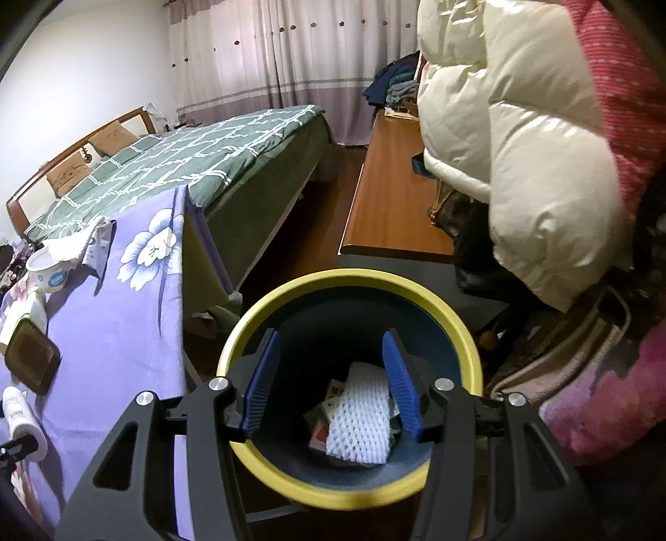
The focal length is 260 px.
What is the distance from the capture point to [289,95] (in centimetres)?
224.9

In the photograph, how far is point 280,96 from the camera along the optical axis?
2.28 meters

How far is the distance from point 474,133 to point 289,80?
2.79 meters

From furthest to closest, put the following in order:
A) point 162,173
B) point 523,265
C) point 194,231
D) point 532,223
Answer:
point 162,173 > point 194,231 > point 523,265 > point 532,223

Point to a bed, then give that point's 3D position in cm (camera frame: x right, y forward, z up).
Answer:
[187,166], at (-66.5, 98.5, 49.3)

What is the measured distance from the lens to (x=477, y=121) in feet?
0.52

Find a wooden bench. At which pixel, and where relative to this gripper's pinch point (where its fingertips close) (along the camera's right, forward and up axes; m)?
[386, 199], offset (0.142, 0.490, 0.219)

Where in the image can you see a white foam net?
(362, 420)

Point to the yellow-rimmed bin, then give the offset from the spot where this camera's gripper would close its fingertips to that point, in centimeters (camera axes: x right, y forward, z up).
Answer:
(458,328), offset (11.8, 8.5, -1.6)

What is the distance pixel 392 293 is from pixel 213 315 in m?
0.60

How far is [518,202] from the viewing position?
12.6 cm

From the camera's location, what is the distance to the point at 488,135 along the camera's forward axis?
0.16 metres

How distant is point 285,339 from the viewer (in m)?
0.29

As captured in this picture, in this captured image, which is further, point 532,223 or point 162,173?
point 162,173

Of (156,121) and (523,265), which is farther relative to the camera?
(156,121)

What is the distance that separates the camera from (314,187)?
1948mm

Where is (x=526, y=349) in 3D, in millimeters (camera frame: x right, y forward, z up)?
(323, 316, -128)

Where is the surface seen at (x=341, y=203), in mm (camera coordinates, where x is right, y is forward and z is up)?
(79, 1759, 485)

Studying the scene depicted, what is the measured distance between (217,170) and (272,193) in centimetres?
31.5

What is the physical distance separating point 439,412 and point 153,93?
11.797 ft

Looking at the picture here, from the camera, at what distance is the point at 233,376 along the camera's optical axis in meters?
0.08
